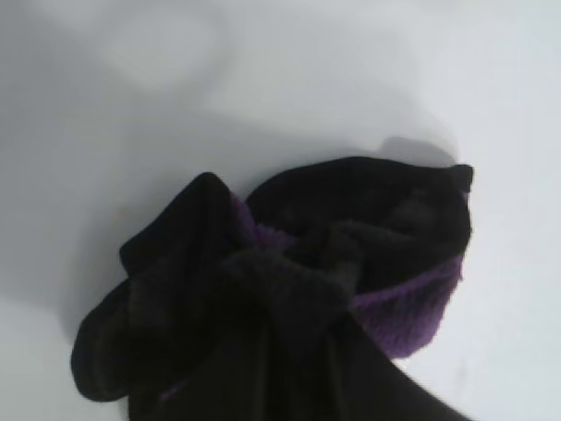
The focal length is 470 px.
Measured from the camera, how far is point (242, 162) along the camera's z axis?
0.145 m

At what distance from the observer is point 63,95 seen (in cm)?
13.4

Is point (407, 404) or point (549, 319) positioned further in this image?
point (549, 319)

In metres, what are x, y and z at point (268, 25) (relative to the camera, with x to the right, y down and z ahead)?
(-0.004, -0.055, 0.141)

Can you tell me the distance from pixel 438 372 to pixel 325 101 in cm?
10.3

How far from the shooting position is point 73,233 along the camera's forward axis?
0.142 metres

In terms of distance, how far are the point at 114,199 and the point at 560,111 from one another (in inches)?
5.83

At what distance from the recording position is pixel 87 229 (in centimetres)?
14.2

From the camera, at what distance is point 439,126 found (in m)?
0.155

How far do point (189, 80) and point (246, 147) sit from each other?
0.025 m

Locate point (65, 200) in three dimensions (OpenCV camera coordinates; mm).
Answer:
(-63, -3, 140)

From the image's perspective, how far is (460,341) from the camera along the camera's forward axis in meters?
0.170

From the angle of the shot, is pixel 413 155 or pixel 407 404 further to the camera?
pixel 413 155

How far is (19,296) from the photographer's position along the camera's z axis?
14.4cm

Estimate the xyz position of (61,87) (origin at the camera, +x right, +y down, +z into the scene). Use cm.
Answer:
(-6.1, -3.5, 13.4)

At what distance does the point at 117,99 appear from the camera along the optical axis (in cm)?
13.6

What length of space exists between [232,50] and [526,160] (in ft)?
0.341

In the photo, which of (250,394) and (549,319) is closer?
(250,394)

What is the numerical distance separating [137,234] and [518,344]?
0.453 feet

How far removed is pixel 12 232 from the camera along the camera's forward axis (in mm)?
140

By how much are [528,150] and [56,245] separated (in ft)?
0.505
